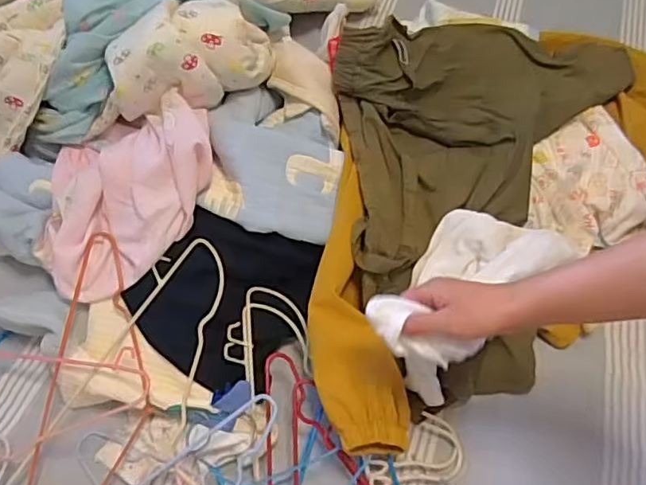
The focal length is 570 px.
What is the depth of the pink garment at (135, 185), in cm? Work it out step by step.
Endpoints: (36, 254), (213, 159)
Actual span ≈ 25.9 cm
Apparent span = √((213 − 36)² + (254 − 159)²) = 201 px
Depth = focal length × actual span ÷ apparent span = 570 × 25.9 ÷ 201 = 73.4 cm
